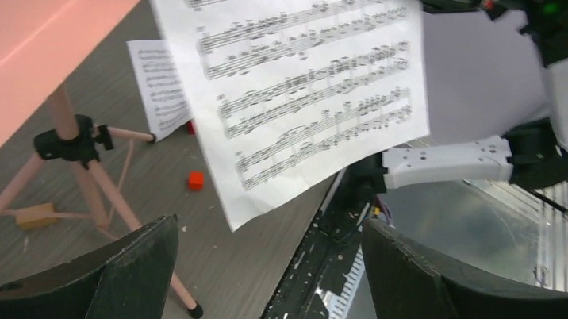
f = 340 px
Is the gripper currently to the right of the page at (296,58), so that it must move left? No
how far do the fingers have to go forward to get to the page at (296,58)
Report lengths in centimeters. I'd say 14.0 centimeters.
